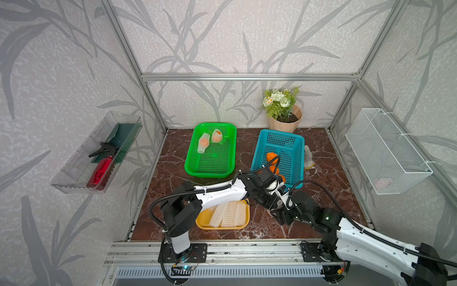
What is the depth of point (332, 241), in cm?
65.4
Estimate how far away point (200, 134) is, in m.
1.108
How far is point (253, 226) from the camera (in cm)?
82.4
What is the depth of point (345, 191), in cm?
93.7
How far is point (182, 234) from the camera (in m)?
0.489
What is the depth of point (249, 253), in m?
0.762
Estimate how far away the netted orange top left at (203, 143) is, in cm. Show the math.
Edges: (200, 153), (206, 133)
Physical span ≈ 13.2 cm
Span in pixels = √((206 − 200)² + (153 − 133)²) = 21 px
Focal length ≈ 180 px
Depth = focal length × physical span / span in pixels = 180 × 13.2 / 21 = 113.1 cm
